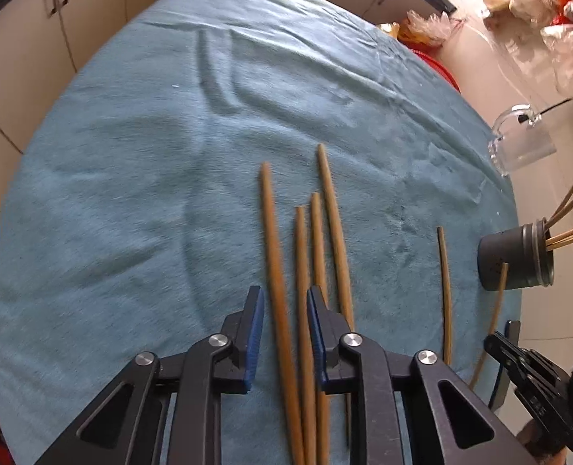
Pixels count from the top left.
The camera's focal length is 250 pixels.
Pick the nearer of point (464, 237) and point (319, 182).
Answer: Point (319, 182).
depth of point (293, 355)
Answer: 0.14 m.
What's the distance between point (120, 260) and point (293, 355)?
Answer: 0.12 m.
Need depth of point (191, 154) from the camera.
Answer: 0.14 m.
